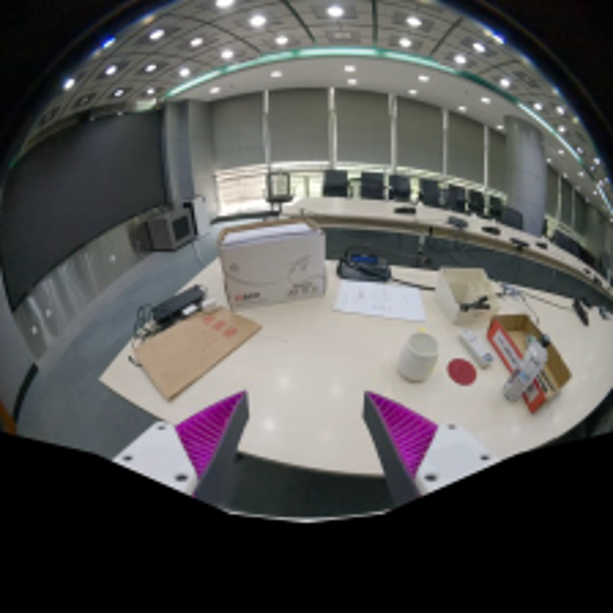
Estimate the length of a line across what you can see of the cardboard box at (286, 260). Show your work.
Physical size ≈ 31.4 cm
Edges: (221, 269), (324, 255)
Apparent size = √((324 - 221)² + (269 - 255)²) = 104 px
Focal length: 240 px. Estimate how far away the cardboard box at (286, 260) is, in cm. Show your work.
Depth = focal length · physical size / apparent size = 240 · 31.4 / 104 = 72.5 cm
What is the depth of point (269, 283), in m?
0.730
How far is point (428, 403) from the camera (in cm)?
44.4
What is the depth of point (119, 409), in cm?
114.3
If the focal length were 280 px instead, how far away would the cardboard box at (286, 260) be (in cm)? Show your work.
Depth = focal length · physical size / apparent size = 280 · 31.4 / 104 = 84.5 cm
